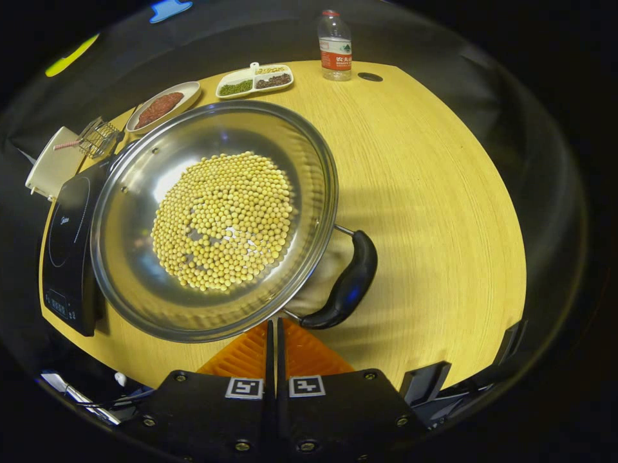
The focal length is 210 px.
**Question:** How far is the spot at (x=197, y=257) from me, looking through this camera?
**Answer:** 18.9 centimeters

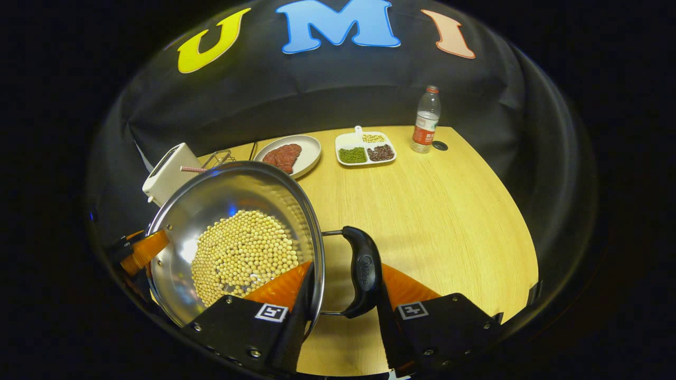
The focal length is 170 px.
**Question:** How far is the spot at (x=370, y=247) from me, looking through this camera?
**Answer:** 11.6 centimeters

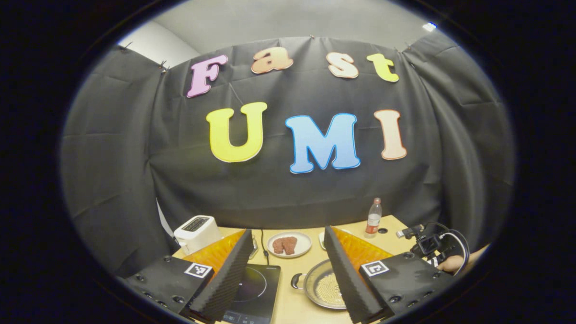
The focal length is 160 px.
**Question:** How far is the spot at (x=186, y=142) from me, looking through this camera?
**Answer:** 80.3 centimeters

